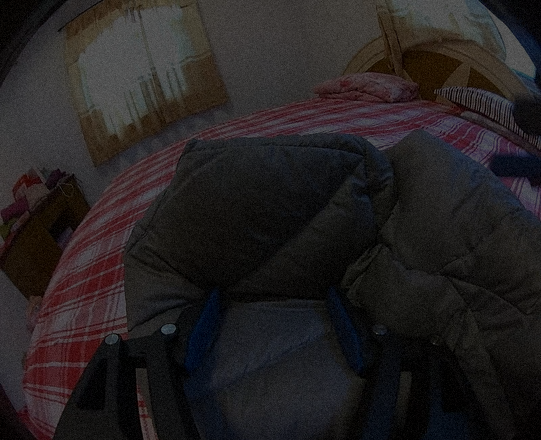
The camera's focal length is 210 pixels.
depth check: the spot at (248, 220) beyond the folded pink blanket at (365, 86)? No
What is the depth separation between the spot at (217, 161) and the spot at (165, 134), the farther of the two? 1504 millimeters
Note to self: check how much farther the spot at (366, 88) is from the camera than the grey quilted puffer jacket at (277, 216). 627 millimeters
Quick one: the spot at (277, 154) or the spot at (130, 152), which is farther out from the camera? The spot at (130, 152)
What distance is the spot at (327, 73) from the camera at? 1485 millimeters
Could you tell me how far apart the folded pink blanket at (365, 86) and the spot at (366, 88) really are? 17 millimeters
